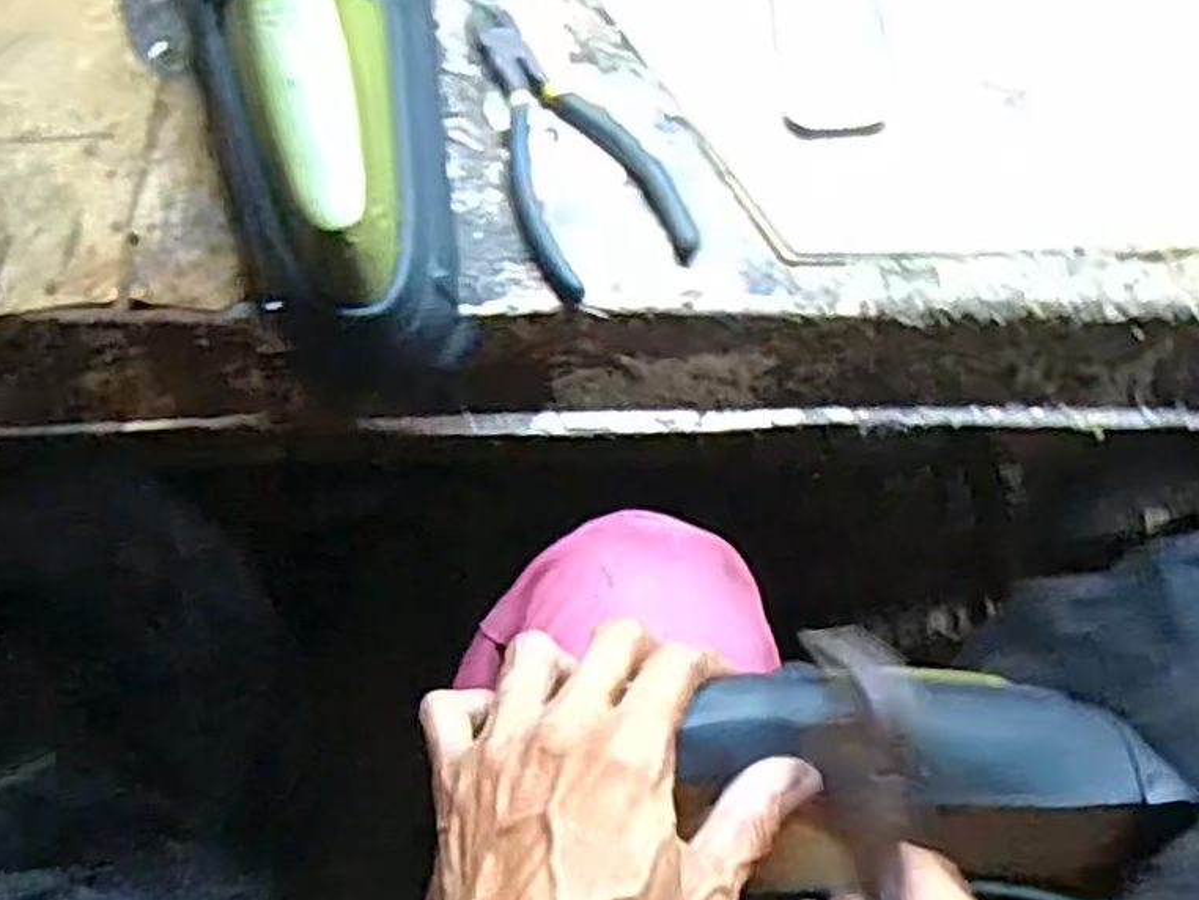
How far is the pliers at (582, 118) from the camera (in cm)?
46.4
